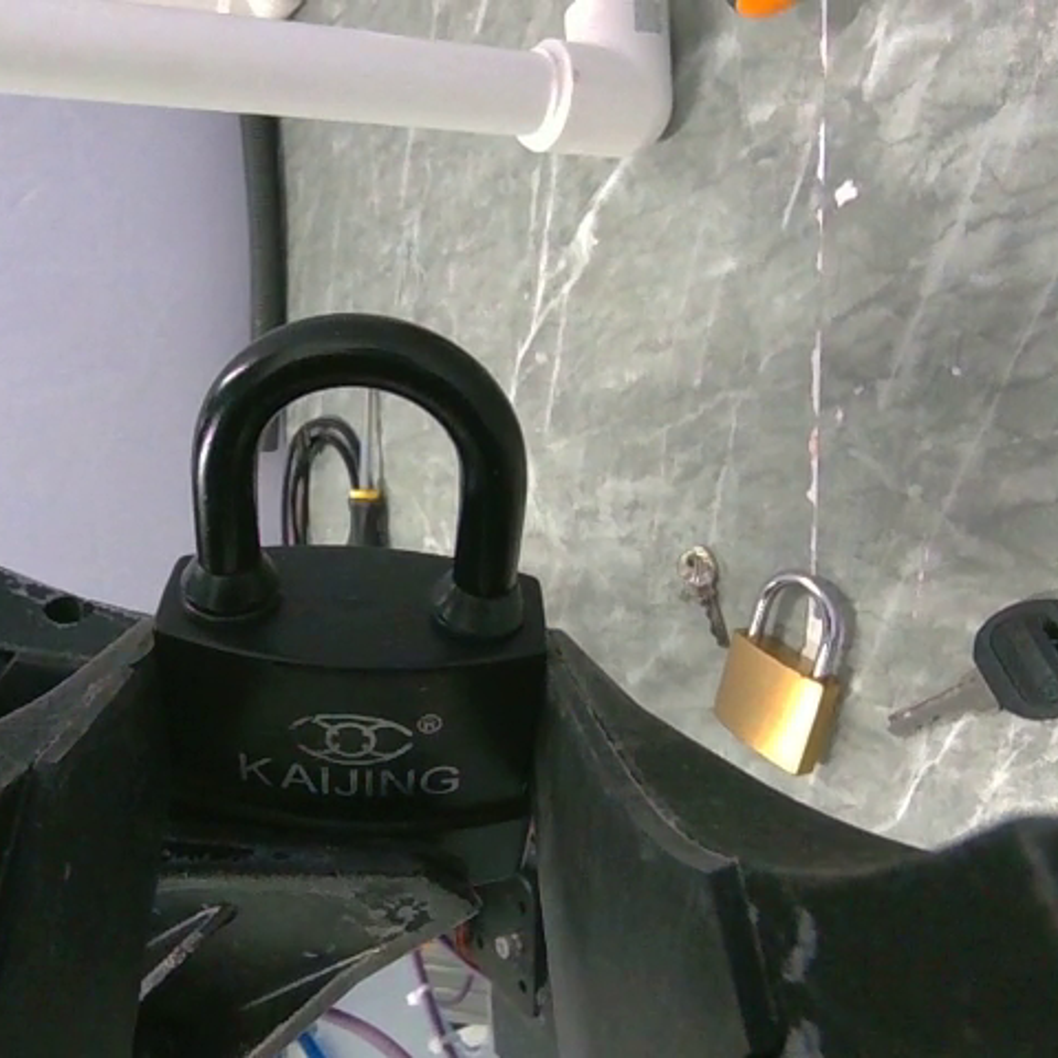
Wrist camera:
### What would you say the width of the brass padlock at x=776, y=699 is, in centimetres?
The width across the brass padlock at x=776, y=699 works out to 3.4 centimeters.

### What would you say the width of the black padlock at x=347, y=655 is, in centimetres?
The width across the black padlock at x=347, y=655 works out to 5.0 centimeters.

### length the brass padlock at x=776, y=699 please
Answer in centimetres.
The object referred to as the brass padlock at x=776, y=699 is roughly 5.7 centimeters long.

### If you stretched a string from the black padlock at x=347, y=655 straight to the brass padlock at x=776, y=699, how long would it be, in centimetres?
Going straight from the black padlock at x=347, y=655 to the brass padlock at x=776, y=699 covers 20.8 centimeters.

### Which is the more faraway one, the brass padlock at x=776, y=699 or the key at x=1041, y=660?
Ranking the brass padlock at x=776, y=699 and the key at x=1041, y=660 by depth, the farther comes out as the brass padlock.

